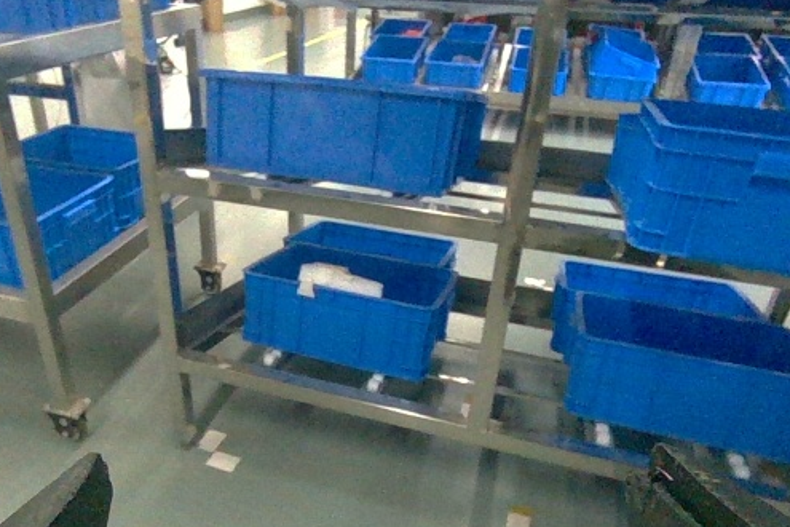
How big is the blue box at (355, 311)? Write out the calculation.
True size ≈ 42.8 cm
Edge pixels: (246, 291), (443, 327)
Size in the image = √((443 − 246)² + (327 − 291)²) = 200 px
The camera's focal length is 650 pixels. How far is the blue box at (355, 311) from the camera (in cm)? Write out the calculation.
Distance = focal length × true size / size in the image = 650 × 42.8 / 200 = 139.1 cm
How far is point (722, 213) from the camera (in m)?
0.80
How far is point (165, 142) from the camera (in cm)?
118.6
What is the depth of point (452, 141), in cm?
104.8
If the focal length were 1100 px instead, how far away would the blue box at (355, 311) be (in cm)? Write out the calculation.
Distance = focal length × true size / size in the image = 1100 × 42.8 / 200 = 235.4 cm
